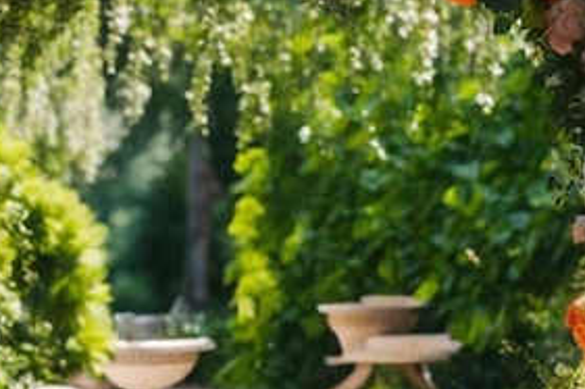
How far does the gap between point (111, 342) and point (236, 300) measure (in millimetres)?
1882

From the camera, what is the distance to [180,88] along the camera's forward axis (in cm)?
1622

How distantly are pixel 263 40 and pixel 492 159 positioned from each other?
10.5ft

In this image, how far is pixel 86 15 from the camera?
751cm

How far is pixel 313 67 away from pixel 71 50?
1849 mm

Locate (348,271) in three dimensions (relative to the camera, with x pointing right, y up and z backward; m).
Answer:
(0.40, -0.55, -11.97)

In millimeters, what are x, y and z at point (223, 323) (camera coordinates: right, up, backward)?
(-543, -1022, -13236)

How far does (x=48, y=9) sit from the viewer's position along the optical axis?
6985 millimetres

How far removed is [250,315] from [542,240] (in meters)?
2.66

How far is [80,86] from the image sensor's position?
8060 millimetres

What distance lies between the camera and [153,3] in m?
7.75

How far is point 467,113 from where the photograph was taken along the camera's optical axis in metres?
11.3

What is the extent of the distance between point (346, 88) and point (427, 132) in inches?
28.8

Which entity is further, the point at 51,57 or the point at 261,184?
the point at 261,184

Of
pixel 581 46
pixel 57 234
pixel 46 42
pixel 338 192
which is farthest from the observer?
pixel 338 192

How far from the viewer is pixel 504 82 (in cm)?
1100

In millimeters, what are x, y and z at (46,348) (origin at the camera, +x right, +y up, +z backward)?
(-1359, -854, -9192)

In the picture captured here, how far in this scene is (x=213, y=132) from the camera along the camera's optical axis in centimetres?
1630

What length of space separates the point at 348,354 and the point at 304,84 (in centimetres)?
232

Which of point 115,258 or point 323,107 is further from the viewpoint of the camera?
point 115,258

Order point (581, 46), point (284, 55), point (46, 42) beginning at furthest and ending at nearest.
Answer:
point (284, 55)
point (46, 42)
point (581, 46)

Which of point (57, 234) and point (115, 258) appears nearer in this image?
point (57, 234)

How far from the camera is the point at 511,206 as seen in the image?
1071 cm
